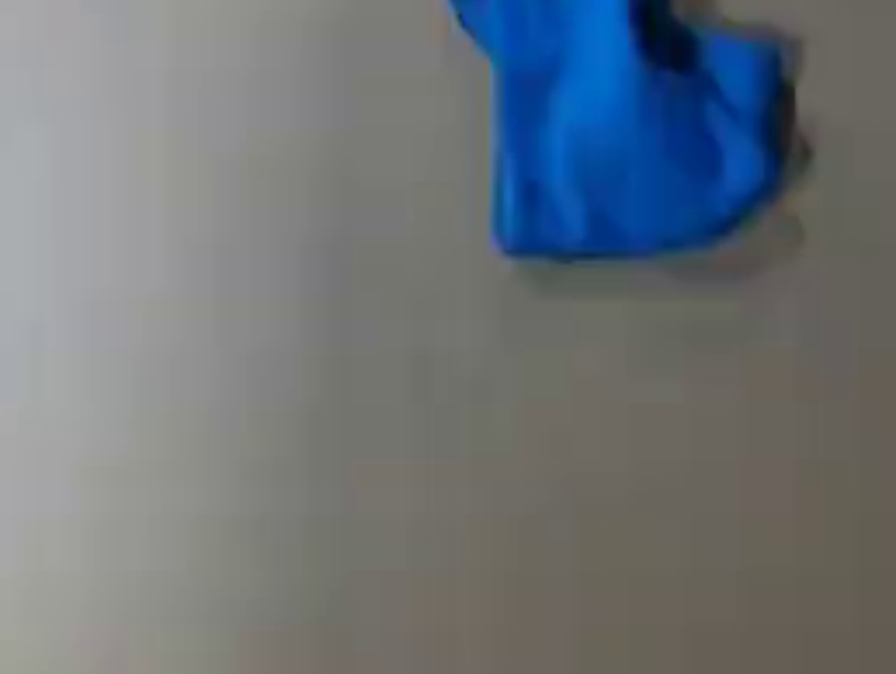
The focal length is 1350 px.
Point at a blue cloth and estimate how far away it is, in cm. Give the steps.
Location: (637, 119)
Edges: (494, 69), (783, 69)
Apparent size = 783 - 494 = 289 px
Actual size: about 11.9 cm
Depth = focal length * actual size / apparent size = 1350 * 11.9 / 289 = 55.6 cm
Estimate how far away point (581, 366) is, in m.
0.59
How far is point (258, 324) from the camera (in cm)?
59.1
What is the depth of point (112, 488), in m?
0.60
